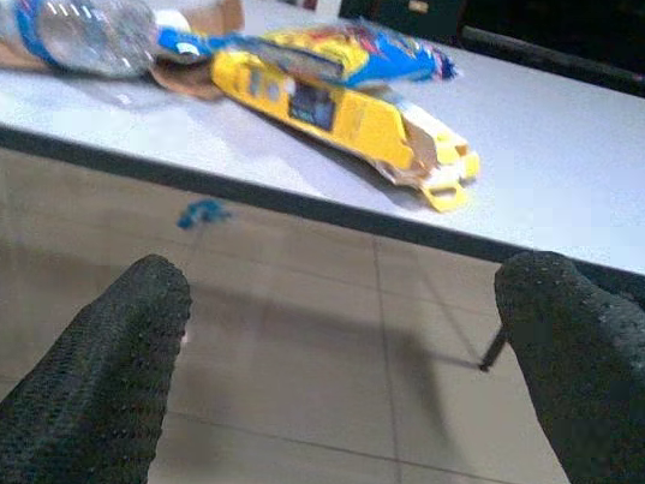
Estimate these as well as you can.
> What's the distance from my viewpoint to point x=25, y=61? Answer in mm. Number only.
327
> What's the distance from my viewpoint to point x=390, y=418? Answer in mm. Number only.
1006
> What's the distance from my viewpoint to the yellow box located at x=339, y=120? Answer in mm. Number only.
306
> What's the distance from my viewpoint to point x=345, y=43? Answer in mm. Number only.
318
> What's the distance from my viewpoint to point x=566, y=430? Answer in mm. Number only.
77
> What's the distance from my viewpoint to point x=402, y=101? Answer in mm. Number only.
375
